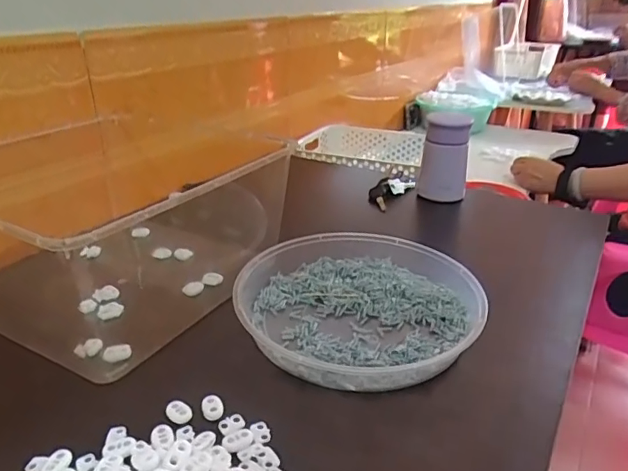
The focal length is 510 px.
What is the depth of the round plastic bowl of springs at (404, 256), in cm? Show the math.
Edges: (234, 312), (488, 312)
True size ≈ 24.9 cm
Size in the image = 488 - 234 = 254 px
Distance = focal length × true size / size in the image = 510 × 24.9 / 254 = 50.0 cm
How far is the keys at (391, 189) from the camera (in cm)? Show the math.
Edges: (371, 203), (404, 176)
True size ≈ 6.8 cm
Size in the image = √((404 - 371)² + (203 - 176)²) = 43 px
Distance = focal length × true size / size in the image = 510 × 6.8 / 43 = 80.7 cm
